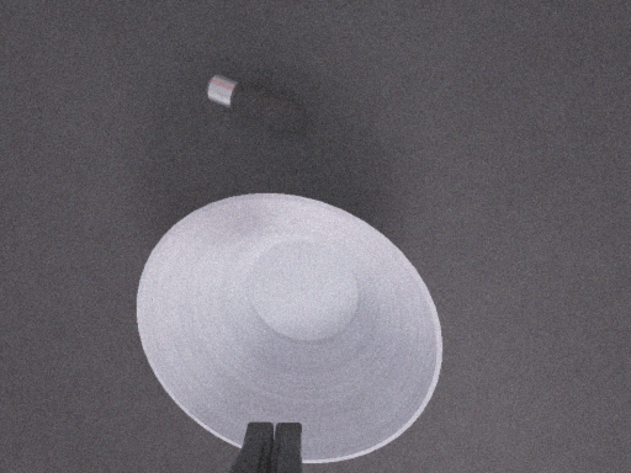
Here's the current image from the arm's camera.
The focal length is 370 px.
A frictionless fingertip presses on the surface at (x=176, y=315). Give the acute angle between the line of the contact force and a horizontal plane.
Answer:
roughly 34 degrees
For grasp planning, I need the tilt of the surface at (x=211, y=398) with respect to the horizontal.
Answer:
roughly 58 degrees
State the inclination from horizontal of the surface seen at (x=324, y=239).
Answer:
roughly 51 degrees
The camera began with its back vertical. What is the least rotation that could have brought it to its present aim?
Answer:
roughly 68 degrees
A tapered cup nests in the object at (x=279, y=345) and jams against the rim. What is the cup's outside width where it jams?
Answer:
roughly 12 centimeters
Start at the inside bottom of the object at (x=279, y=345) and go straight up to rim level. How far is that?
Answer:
roughly 5 centimeters
